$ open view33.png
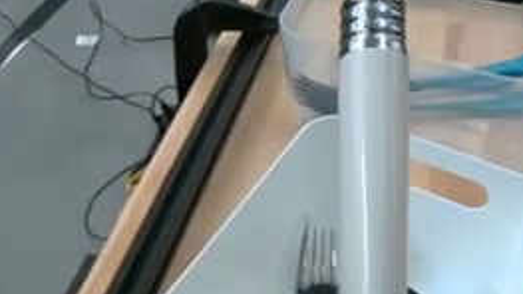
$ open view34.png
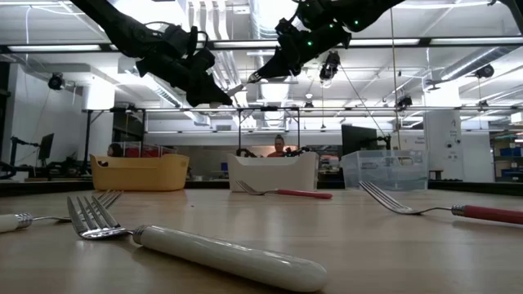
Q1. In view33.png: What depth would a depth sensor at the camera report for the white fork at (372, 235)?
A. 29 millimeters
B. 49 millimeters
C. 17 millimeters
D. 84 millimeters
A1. D

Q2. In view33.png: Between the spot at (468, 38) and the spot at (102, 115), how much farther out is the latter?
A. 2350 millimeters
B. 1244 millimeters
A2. B

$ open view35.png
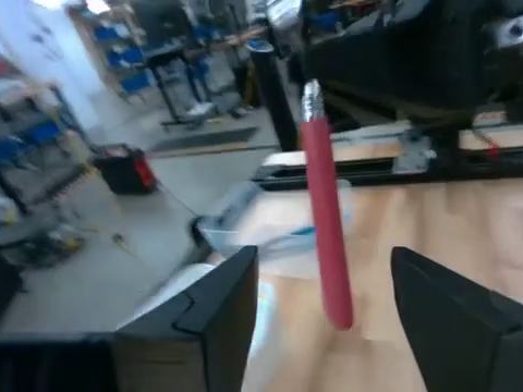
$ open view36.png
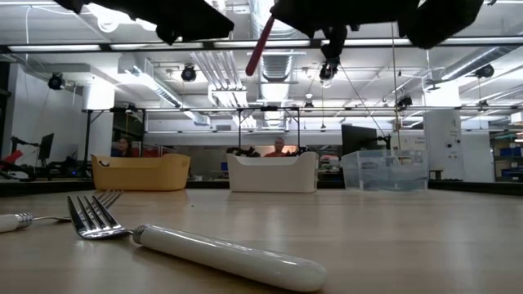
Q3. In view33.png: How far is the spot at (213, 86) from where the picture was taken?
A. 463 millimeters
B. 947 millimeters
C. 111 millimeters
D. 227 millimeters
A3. A

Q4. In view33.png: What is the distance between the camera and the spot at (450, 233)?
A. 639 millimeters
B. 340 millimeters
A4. B

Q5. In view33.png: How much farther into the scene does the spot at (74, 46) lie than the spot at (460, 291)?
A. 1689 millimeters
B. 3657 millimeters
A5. A

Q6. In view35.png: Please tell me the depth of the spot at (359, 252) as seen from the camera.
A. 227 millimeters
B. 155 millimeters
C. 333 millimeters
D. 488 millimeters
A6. D

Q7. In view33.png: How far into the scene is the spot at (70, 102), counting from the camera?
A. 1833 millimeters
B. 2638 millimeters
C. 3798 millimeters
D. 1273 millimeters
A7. A

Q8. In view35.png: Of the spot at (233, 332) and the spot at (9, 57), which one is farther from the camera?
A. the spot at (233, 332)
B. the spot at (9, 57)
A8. B

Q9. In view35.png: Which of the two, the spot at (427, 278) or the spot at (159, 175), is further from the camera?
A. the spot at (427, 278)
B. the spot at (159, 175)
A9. B

